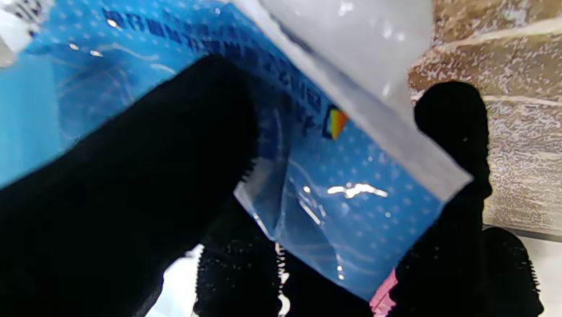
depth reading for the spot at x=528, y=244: 0.526m
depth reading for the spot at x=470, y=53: 0.117m
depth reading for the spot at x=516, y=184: 0.247m
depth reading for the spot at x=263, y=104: 0.086m
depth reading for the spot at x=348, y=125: 0.079m
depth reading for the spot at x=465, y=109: 0.089m
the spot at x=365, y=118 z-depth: 0.078m
